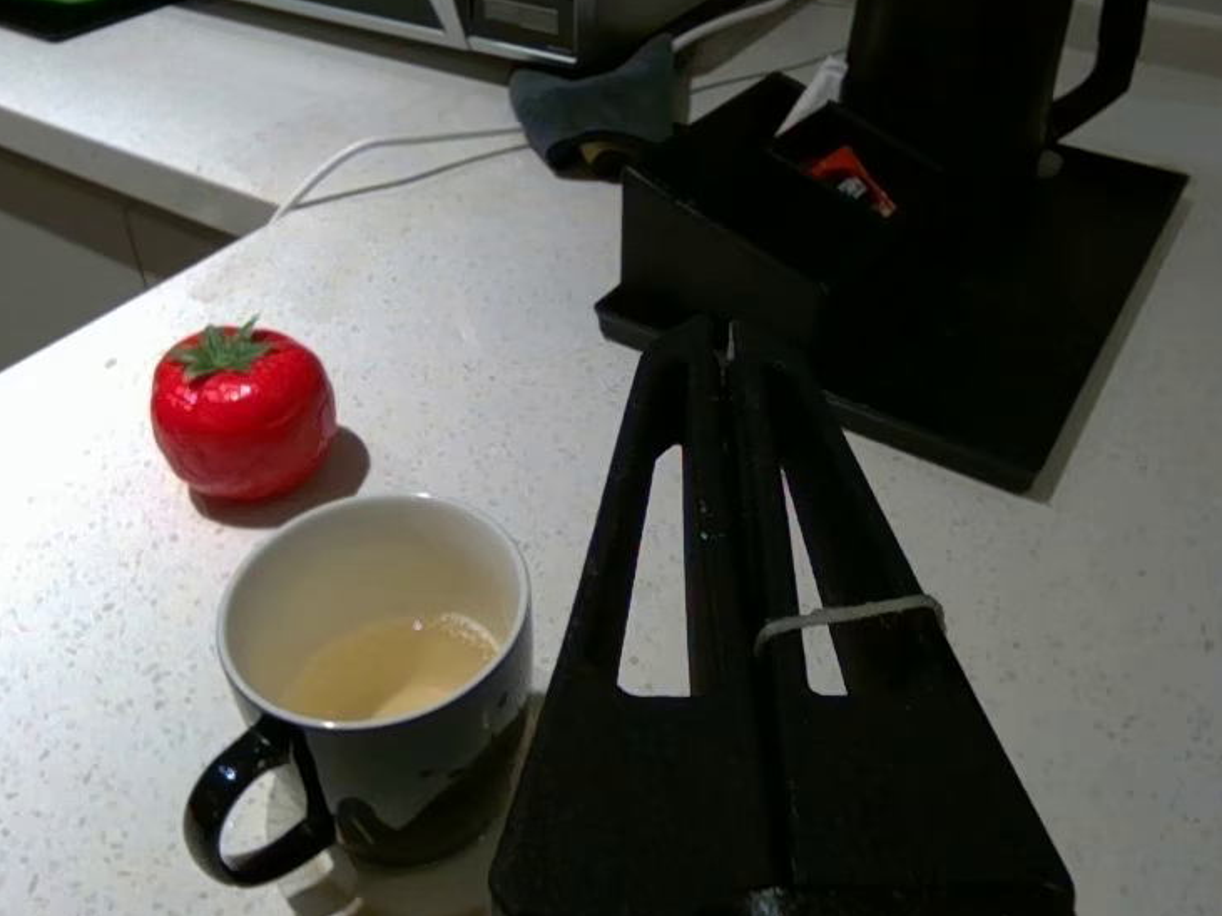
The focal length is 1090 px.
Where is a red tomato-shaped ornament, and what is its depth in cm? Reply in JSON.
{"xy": [244, 410], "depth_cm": 44.9}
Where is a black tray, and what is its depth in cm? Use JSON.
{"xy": [1059, 286], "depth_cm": 62.8}
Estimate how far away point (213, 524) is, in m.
0.476
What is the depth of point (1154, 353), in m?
0.589
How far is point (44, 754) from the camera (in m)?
0.385
